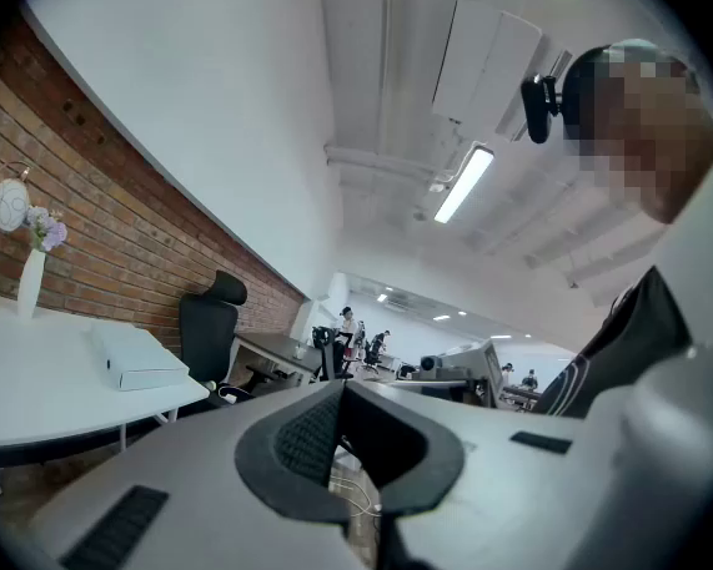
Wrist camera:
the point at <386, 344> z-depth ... 5.36 metres.
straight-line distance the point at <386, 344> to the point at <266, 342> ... 4.23 metres.
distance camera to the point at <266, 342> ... 1.71 metres.
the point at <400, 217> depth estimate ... 3.19 metres.
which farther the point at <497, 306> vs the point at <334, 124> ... The point at <497, 306>.
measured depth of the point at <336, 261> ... 3.58 metres.
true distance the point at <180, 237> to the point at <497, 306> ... 4.72 metres.
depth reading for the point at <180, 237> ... 0.77 metres.
